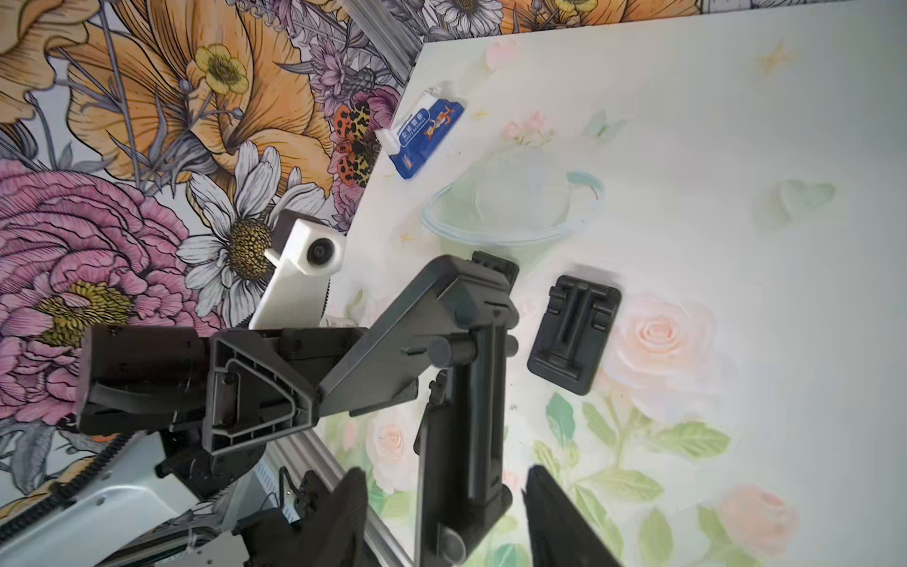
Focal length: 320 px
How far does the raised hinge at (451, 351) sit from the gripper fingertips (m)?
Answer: ~0.041 meters
